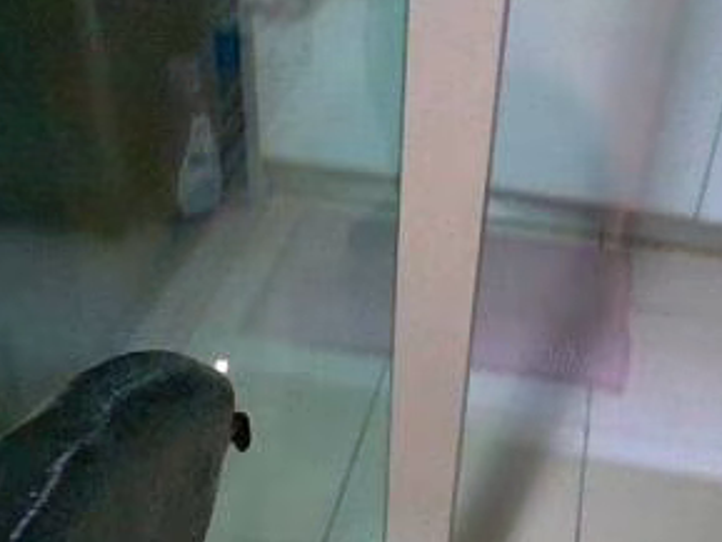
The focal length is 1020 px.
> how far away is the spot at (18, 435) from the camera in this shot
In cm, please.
7.9 cm
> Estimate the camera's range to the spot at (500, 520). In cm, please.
94.0 cm
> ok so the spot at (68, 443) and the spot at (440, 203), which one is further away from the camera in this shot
the spot at (440, 203)
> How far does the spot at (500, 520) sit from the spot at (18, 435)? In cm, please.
90.3 cm
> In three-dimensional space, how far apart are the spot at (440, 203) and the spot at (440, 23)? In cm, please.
11.8 cm
